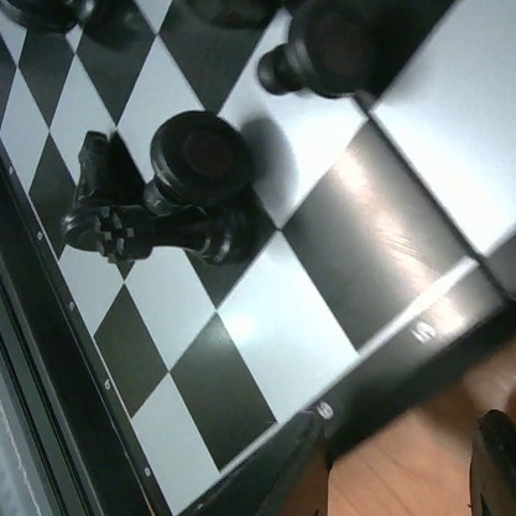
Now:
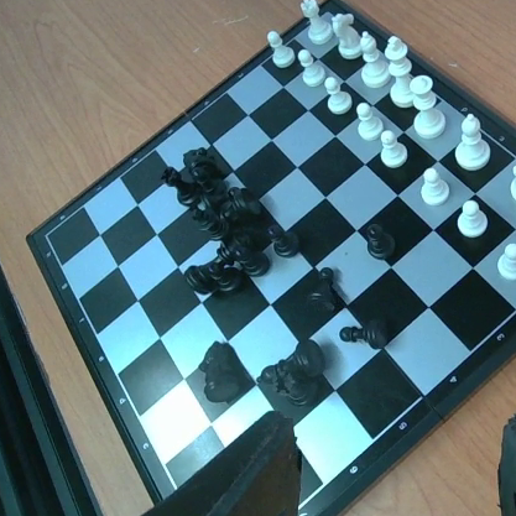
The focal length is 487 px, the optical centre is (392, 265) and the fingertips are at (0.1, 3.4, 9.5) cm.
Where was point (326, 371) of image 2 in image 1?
[258, 184]
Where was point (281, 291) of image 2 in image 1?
[166, 1]
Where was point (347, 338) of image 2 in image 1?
[273, 83]
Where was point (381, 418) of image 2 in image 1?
[377, 305]
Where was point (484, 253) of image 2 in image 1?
out of view
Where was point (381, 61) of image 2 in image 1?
out of view
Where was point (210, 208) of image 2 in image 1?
out of view
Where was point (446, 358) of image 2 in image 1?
out of view
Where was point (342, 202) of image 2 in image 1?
out of view
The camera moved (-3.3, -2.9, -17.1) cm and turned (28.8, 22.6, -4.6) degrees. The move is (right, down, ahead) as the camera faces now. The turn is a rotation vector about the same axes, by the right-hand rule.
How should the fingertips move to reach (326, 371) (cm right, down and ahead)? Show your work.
Same point in image 1: (258, 184)
Lens distortion: small
With the camera's turn undone = (258, 184) rotated by (-28.8, -22.6, 4.6) degrees = (-6, 426)
Parallax in x = -6 - 326 = -332 px
Pixels from centre = -6 - 392 = -398 px
Depth = (focal length * move right - pixels from centre * move ahead) / parallax = (487 * (-3.3) - (-398) * (-17.1)) / (-332) = (-1607.1 - 6805.8) / (-332) = -8412.9 / (-332) = 25.3 cm
Right of the camera = (x - centre x) * depth / focal length = (326 - 392) * 25.3 / 487 = -3.4 cm
Down from the camera = (y - centre y) * depth / focal length = (371 - 265) * 25.3 / 487 = 5.5 cm
From the fingertips = (right, down, depth) - fingertips = (-3.4, 5.5, 25.3) - (0.1, 3.4, 9.5) = (-3.5, 2.1, 15.8) cm
Between the fingers? no
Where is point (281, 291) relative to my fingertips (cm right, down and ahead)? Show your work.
Same point in image 1: (166, 1)
Lens distortion: small
With the camera's turn undone = (166, 1) rotated by (-28.8, -22.6, 4.6) degrees = (-53, 211)
Parallax in x = -53 - 281 = -334 px
Pixels from centre = -53 - 392 = -445 px
Depth = (focal length * move right - pixels from centre * move ahead) / parallax = (487 * (-3.3) - (-445) * (-17.1)) / (-334) = (-1607.1 - 7609.5) / (-334) = -9216.6 / (-334) = 27.6 cm
Right of the camera = (x - centre x) * depth / focal length = (281 - 392) * 27.6 / 487 = -6.3 cm
Down from the camera = (y - centre y) * depth / focal length = (291 - 265) * 27.6 / 487 = 1.5 cm
From the fingertips = (right, down, depth) - fingertips = (-6.3, 1.5, 27.6) - (0.1, 3.4, 9.5) = (-6.4, -1.9, 18.1) cm
Between the fingers? no
